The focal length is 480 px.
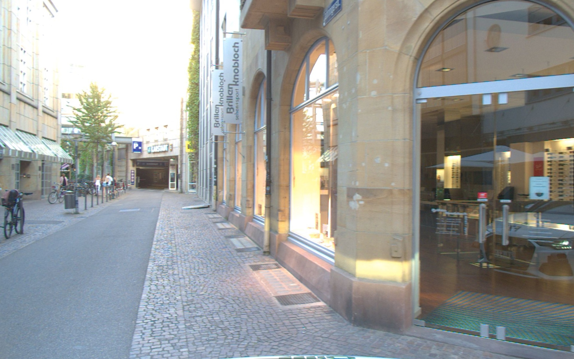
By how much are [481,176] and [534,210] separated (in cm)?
1196

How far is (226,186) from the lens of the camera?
20061 mm

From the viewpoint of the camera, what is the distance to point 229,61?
12.7 metres

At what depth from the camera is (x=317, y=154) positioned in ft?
28.7

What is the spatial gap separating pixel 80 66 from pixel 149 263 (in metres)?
46.9

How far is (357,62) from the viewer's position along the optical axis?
502 centimetres

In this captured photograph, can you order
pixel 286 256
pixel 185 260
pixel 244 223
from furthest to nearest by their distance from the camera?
pixel 244 223 > pixel 185 260 > pixel 286 256

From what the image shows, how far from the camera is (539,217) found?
13.8 ft

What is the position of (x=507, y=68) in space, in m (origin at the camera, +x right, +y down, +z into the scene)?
(3.36, -1.60, 7.53)

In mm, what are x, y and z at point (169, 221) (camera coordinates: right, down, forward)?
(-4116, 1446, 16191)

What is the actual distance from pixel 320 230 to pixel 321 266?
68.3 inches

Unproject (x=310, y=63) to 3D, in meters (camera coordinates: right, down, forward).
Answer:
(0.29, -1.69, 7.60)

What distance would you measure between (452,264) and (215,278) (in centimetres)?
398

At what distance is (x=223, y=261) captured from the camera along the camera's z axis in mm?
8570

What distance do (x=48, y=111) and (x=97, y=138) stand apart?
231 inches

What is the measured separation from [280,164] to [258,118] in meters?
3.89

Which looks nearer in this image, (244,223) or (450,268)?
(450,268)

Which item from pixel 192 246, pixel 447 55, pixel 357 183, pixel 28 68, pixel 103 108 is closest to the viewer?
pixel 357 183

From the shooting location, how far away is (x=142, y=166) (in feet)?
182

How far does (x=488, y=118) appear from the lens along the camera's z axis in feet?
54.0

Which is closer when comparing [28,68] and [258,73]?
[258,73]

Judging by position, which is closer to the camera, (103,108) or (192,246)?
(192,246)

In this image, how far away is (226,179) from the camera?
19.9 metres
